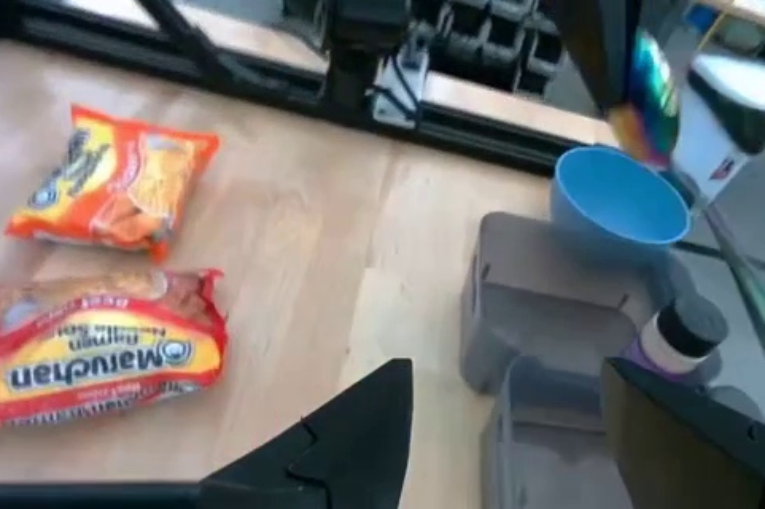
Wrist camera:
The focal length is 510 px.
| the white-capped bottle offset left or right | right 6 inches |
